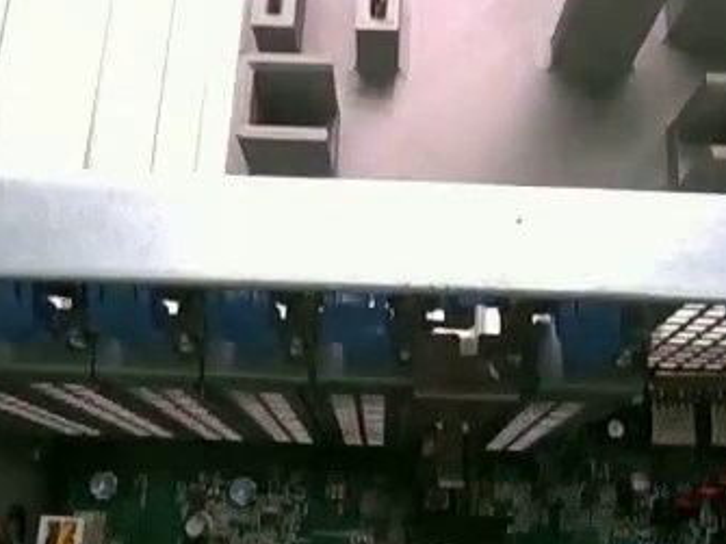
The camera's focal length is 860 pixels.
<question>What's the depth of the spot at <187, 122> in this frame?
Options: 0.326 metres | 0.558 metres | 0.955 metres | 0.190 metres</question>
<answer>0.326 metres</answer>
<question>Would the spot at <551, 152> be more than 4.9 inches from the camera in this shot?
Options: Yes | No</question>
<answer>Yes</answer>
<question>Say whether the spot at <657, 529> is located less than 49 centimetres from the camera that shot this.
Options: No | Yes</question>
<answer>Yes</answer>
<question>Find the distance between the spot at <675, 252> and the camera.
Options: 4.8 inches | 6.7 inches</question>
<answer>4.8 inches</answer>
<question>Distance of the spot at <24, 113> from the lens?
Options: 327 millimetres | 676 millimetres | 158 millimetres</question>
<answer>327 millimetres</answer>
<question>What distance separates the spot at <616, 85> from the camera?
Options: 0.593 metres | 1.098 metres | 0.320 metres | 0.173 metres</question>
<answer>0.320 metres</answer>
